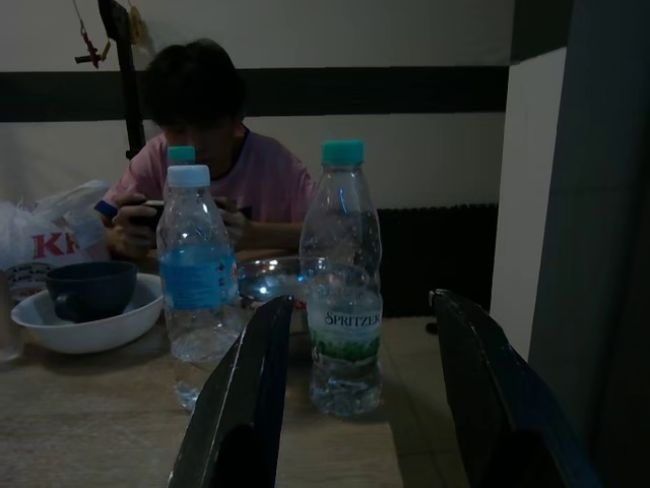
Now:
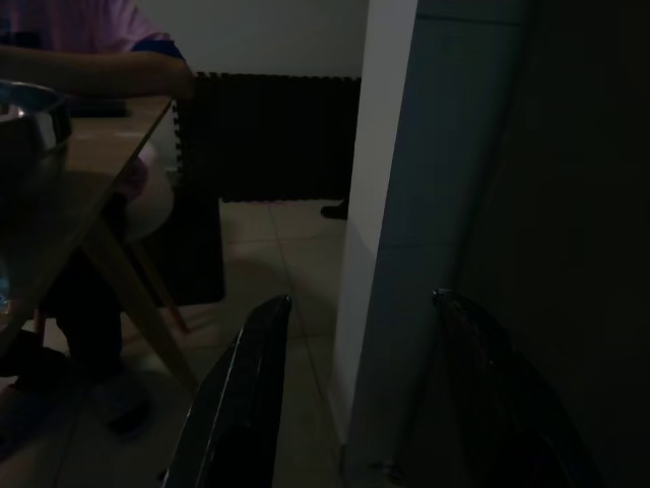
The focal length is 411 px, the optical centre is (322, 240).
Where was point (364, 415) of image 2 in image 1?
out of view
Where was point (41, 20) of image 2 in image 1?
[255, 198]
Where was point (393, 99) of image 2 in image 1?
[533, 248]
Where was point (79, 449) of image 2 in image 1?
out of view
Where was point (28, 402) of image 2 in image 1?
out of view
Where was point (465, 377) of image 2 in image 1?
on the gripper
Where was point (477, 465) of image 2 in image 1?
on the gripper
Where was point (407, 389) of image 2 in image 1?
out of view
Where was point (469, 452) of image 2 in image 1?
on the gripper
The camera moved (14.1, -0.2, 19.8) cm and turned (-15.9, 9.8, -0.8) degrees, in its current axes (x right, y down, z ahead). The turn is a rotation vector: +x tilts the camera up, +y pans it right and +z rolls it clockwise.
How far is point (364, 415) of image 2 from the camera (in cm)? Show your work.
In image 1: out of view, so can't triangulate
Depth by eye ≈ 77.2 cm
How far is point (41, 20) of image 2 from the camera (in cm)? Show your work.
In image 1: (255, 198)
Lens distortion: small
With the camera's turn undone = (255, 198) rotated by (15.9, -9.8, 0.8) degrees = (173, 69)
Disparity in x = 173 - 41 = 132 px
Pixels from centre = 173 - 322 = -149 px
Depth = (focal length · move right - pixels from centre · move ahead) / disparity = (411 · 14.1 - (-149) · 19.8) / 132 = (5795.1 - (-2950.2)) / 132 = 8745.3 / 132 = 66.3 cm
